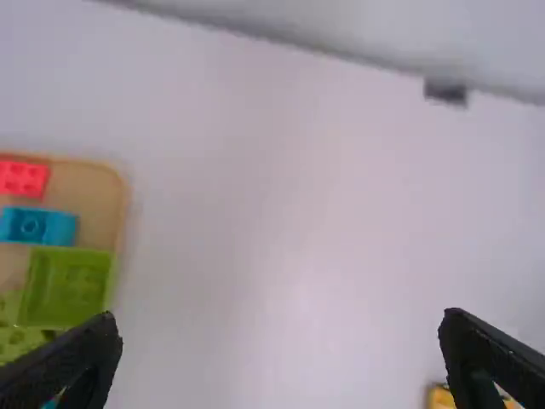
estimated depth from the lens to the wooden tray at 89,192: 0.316 meters
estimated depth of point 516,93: 0.431 meters
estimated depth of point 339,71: 0.390 meters
